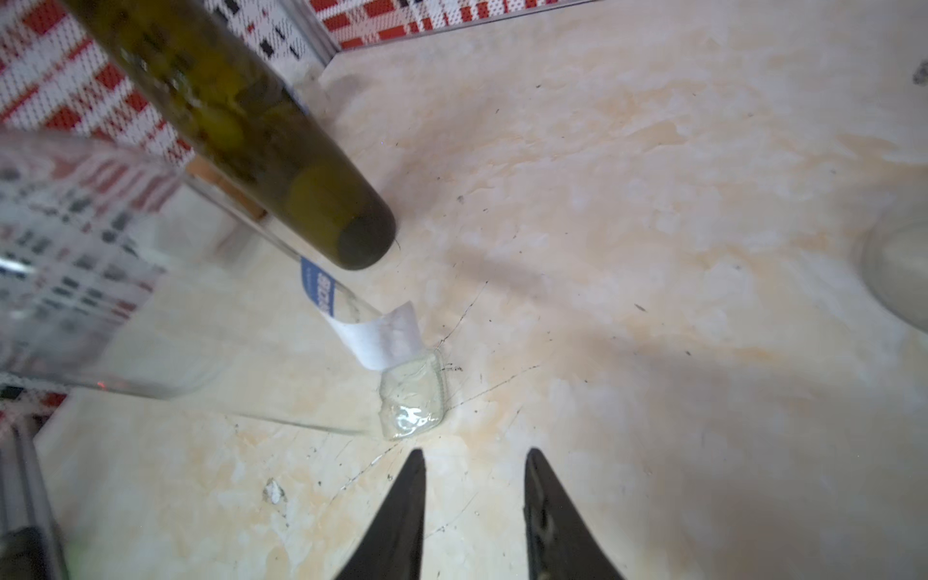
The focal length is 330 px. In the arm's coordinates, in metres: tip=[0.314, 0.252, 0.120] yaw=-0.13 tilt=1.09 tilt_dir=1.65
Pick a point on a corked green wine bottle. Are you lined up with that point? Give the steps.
Corked green wine bottle: at (214, 89)
Going straight down, the gripper lands at: (543, 494)
Error right in the picture ≈ -0.137 m
Error up in the picture ≈ 0.183 m
Picture right, in the arm's axes = (cos(yaw), sin(yaw)) = (cos(-0.13), sin(-0.13)) = (0.992, -0.130)
Picture up, in the arm's axes = (-sin(yaw), cos(yaw)) = (0.130, 0.992)
Move = error right × picture right + error up × picture up = -0.137 × (0.992, -0.130) + 0.183 × (0.130, 0.992) = (-0.112, 0.199) m
Goal = tip + move = (0.314, 0.252) + (-0.112, 0.199) = (0.202, 0.451) m
Distance to move = √((-0.112)² + 0.199²) = 0.228 m
Lined up (within 0.02 m)? 0.228 ≥ 0.02, so no
